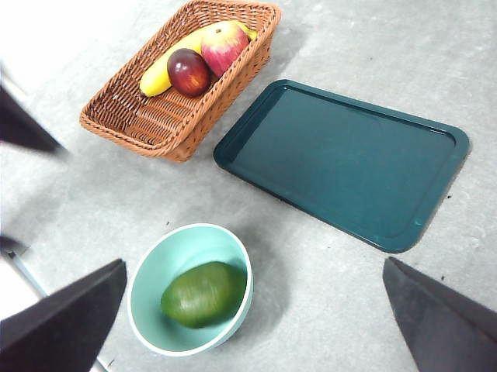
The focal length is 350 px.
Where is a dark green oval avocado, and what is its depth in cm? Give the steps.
Location: (203, 293)
Opposite edges: (197, 266), (212, 324)
Size in pixels = √((212 - 197)² + (324 - 266)²) = 60 px
Physical size ≈ 5.3 cm
Depth = focal length · physical size / size in pixels = 350 · 5.3 / 60 = 30.9 cm
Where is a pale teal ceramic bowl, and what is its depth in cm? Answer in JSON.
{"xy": [234, 264], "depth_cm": 35.2}
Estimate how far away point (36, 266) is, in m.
0.456
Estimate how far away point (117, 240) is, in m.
0.440
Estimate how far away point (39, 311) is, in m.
0.085
